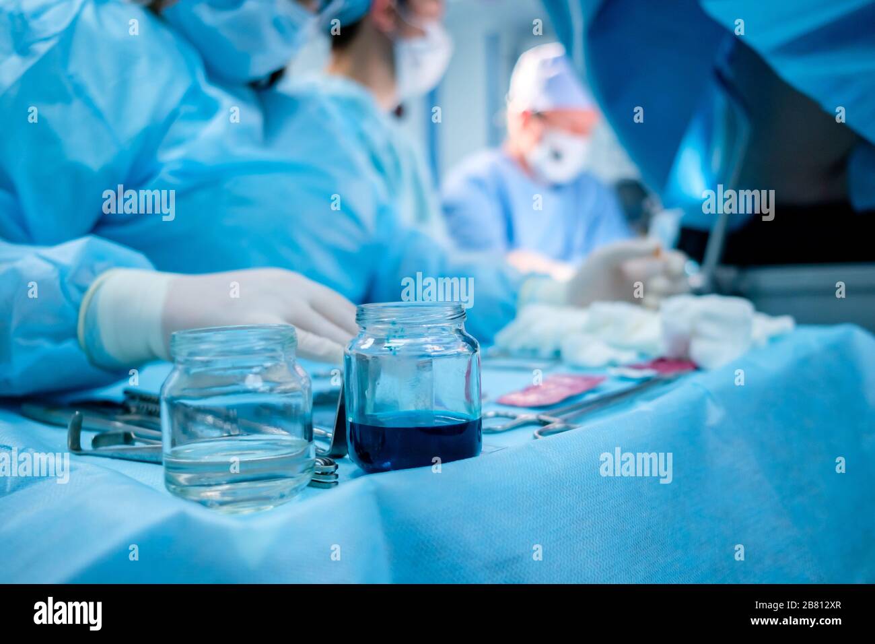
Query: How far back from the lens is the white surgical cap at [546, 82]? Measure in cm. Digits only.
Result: 226.8
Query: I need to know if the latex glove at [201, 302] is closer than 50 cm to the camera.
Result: No
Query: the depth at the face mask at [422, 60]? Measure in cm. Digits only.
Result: 169.5
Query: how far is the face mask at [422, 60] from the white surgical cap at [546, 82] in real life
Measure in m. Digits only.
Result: 0.652
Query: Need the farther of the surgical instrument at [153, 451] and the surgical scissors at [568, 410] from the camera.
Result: surgical scissors
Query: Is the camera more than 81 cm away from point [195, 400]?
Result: No
